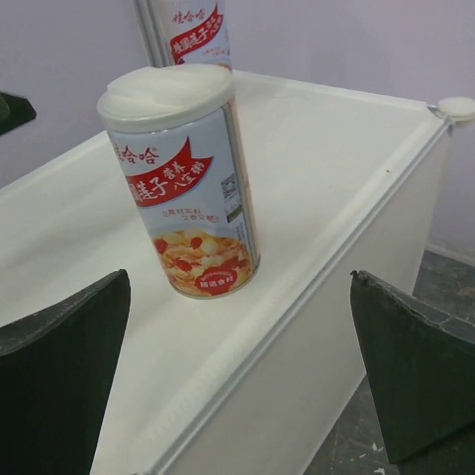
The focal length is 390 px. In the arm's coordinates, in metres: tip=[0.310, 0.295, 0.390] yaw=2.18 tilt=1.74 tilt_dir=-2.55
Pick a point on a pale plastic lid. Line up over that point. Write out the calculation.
Pale plastic lid: pixel (149, 99)
Going straight down, the gripper lands at: (256, 375)
Gap right in the image ≈ -0.034 m
Gap up in the image ≈ 0.069 m
Image right, in the arm's axes = (cos(yaw), sin(yaw)) = (cos(2.18), sin(2.18)) = (-0.572, 0.820)
Image up, in the arm's axes = (-sin(yaw), cos(yaw)) = (-0.820, -0.572)
Move = gap right * image right + gap up * image up = -0.034 * (-0.572, 0.820) + 0.069 * (-0.820, -0.572) = (-0.037, -0.067) m
Goal = tip + move = (0.310, 0.295) + (-0.037, -0.067) = (0.273, 0.228) m
Length of the move = sqrt((-0.037)^2 + (-0.067)^2) = 0.077 m
Already lined up (within 0.02 m)? 0.077 >= 0.02, so no
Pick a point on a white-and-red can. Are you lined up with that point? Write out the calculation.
White-and-red can: pixel (169, 118)
Going straight down, the gripper lands at: (256, 375)
Gap right in the image ≈ -0.024 m
Gap up in the image ≈ 0.055 m
Image right, in the arm's axes = (cos(yaw), sin(yaw)) = (cos(2.18), sin(2.18)) = (-0.572, 0.820)
Image up, in the arm's axes = (-sin(yaw), cos(yaw)) = (-0.820, -0.572)
Move = gap right * image right + gap up * image up = -0.024 * (-0.572, 0.820) + 0.055 * (-0.820, -0.572) = (-0.031, -0.051) m
Goal = tip + move = (0.310, 0.295) + (-0.031, -0.051) = (0.279, 0.244) m
Length of the move = sqrt((-0.031)^2 + (-0.051)^2) = 0.060 m
Lined up (within 0.02 m)? 0.060 >= 0.02, so no
